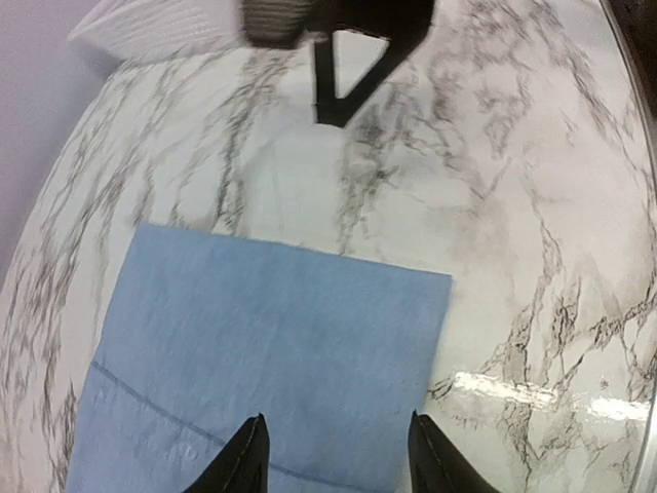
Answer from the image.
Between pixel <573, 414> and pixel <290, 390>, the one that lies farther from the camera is pixel <290, 390>.
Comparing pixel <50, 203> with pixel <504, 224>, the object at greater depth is pixel <50, 203>.
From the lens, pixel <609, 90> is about 194 mm away.
